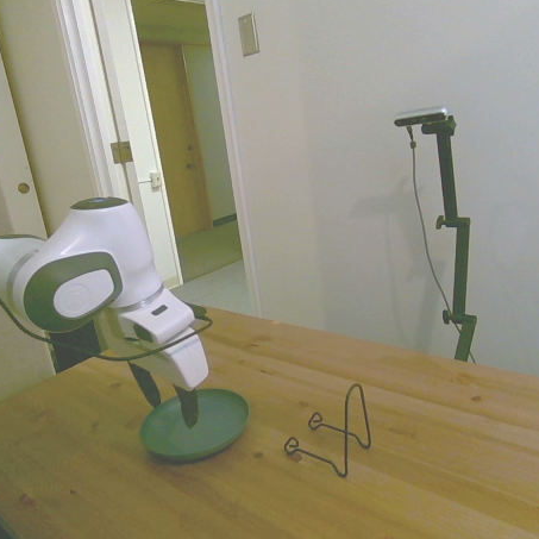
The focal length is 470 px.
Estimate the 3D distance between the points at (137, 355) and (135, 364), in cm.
4.9
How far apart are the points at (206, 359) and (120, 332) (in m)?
0.12
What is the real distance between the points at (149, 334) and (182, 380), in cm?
7.8
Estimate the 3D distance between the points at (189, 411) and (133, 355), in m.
0.11
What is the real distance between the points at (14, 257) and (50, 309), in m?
0.10
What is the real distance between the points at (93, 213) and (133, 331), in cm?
15.9
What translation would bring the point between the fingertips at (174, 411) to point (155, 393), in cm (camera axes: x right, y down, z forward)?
-3.4, -2.2, 1.7
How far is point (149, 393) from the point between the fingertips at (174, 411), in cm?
4.8
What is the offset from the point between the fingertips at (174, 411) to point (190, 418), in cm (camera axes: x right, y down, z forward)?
3.3, -0.3, -4.1
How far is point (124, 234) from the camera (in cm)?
56.3
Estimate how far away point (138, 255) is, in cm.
57.9
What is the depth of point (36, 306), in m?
0.50
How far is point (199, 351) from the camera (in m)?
0.61
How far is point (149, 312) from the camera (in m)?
0.60
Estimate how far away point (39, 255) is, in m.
0.53
